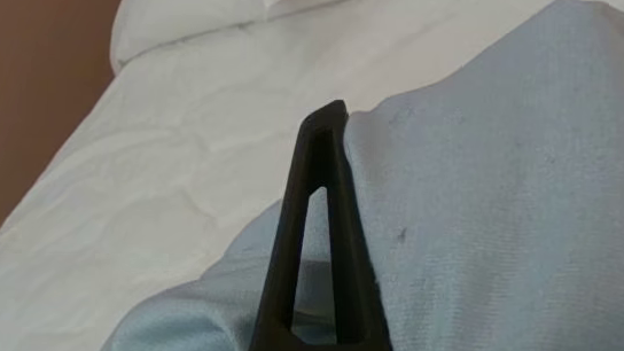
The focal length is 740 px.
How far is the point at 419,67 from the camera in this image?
1142 mm

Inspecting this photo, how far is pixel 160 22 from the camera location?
1.648m

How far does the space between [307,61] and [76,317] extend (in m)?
0.584

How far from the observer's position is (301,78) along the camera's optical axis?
4.261 ft

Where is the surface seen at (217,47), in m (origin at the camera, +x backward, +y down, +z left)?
(-1.548, -0.269, 0.200)

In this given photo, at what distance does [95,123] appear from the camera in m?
1.592

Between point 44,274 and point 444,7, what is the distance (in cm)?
83.7

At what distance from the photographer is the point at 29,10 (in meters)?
2.388

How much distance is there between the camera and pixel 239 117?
132.4 cm

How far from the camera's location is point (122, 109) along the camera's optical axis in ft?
5.198

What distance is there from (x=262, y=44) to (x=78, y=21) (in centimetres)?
131.0

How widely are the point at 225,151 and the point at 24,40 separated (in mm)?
1411

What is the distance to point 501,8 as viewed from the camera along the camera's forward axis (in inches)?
44.28

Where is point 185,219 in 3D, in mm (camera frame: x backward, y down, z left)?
(-1206, 71, 207)

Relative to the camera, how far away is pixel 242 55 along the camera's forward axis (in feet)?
4.810

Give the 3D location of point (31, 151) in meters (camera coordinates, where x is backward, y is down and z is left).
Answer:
(-2.415, -0.078, 0.920)
